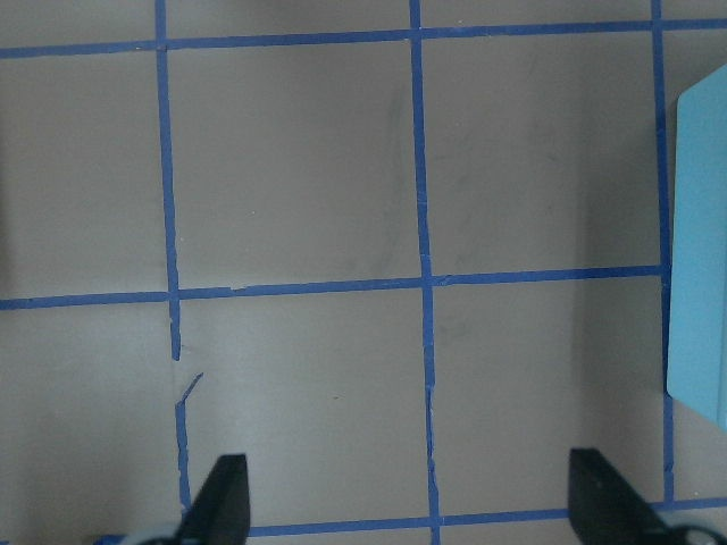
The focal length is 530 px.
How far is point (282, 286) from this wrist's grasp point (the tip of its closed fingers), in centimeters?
37.0

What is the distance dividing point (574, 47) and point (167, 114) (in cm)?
39.8

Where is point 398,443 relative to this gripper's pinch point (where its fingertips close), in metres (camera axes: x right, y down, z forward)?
(0.020, 0.112, 0.363)

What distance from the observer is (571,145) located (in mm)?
515

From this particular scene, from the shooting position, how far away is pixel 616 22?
0.51 metres

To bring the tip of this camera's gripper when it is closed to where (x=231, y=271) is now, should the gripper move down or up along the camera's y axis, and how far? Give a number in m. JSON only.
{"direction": "up", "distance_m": 0.058}

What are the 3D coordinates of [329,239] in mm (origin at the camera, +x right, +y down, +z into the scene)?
(-35, -33, 514)

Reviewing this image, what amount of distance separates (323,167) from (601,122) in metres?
0.28

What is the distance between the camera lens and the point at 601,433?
0.53 meters

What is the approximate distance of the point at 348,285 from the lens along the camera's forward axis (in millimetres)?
516

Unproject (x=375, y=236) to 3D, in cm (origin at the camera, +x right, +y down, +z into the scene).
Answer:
(0.9, -3.5, 51.5)

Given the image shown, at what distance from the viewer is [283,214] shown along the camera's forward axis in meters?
0.51

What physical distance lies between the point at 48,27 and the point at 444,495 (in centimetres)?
59.5

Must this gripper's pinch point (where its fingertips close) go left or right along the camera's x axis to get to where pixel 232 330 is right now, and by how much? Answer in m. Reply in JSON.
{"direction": "left", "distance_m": 0.142}

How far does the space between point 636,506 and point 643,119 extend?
49.8 cm

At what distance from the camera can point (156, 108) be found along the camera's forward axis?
0.51m

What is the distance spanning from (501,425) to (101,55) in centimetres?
52.8

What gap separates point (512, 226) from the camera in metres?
0.52

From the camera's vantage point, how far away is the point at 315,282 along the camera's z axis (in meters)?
0.52

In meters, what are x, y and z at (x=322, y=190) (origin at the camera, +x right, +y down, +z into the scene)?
(-0.042, -0.080, 0.512)

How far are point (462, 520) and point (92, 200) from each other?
1.576ft

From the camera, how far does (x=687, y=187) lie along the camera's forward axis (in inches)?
19.67
